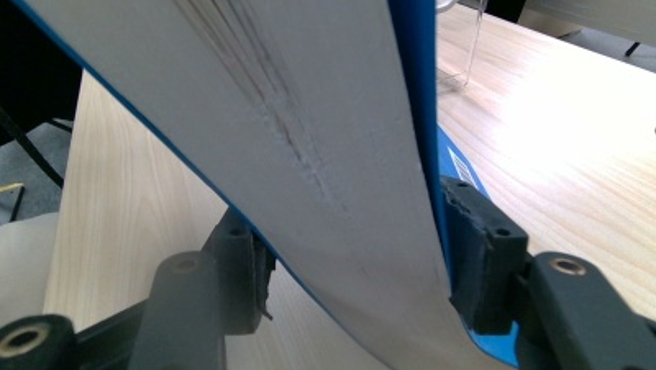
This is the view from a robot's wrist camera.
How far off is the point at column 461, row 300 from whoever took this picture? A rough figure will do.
Around 8 centimeters.
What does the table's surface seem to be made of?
Light wood or wood laminate
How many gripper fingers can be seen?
Two
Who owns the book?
The photo doesn't show who owns the book, so I can't tell.
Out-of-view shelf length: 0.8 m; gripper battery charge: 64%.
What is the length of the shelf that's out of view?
The shelf is 0.8 m long.
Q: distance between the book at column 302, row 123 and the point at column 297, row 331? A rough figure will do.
That's roughly 18 centimeters.
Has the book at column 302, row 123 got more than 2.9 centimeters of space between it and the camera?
yep
